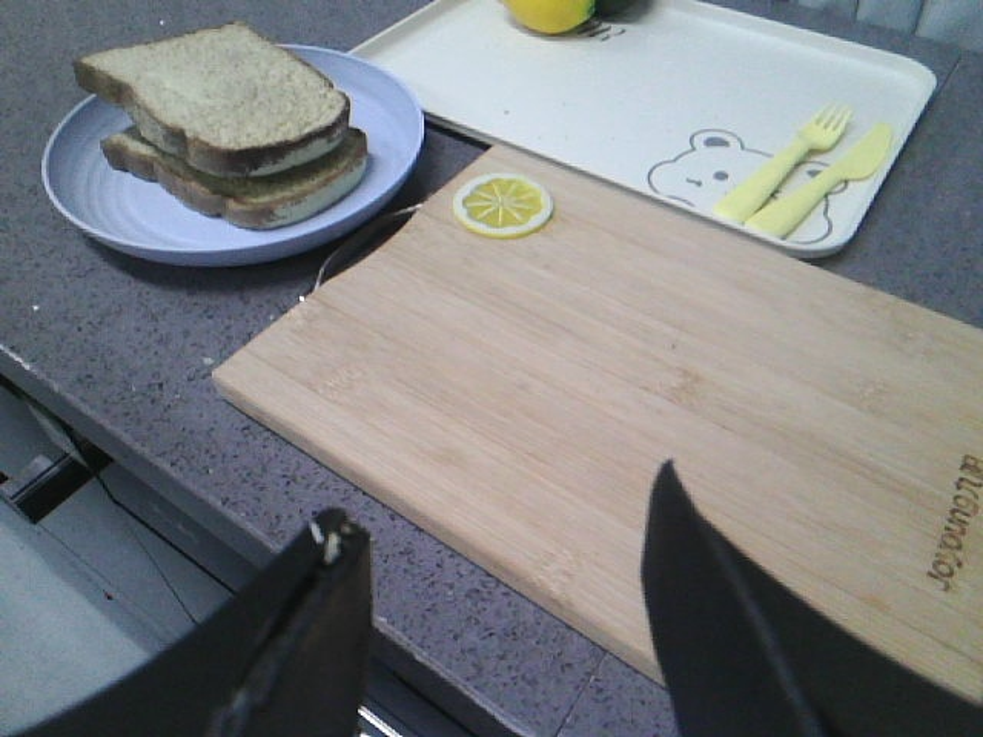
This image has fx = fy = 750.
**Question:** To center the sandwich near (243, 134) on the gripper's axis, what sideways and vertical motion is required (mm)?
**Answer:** 140 millimeters left, then 35 millimeters up

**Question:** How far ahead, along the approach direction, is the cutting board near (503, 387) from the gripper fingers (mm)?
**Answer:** 224 millimeters

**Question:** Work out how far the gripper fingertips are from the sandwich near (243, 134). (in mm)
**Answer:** 366 millimeters

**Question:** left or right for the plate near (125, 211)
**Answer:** left

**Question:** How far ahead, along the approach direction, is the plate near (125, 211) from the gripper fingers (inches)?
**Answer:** 14.1 inches

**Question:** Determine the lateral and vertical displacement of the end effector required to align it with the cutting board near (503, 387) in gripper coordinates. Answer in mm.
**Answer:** 3 millimeters right, then 68 millimeters down

